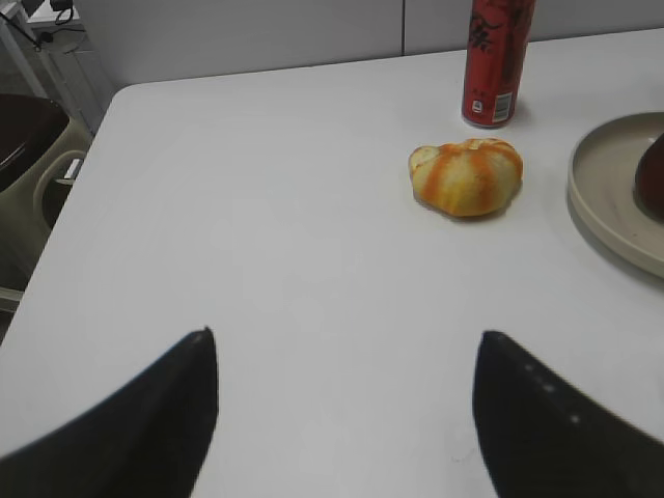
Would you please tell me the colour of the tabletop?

The tabletop is white.

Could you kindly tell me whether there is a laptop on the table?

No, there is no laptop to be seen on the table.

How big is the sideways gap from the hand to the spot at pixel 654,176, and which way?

Right by 25.5 cm.

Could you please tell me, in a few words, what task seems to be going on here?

Possibly picking up tabletop items

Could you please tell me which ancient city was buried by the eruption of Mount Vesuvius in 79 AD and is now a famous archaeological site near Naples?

The city was Pompeii.

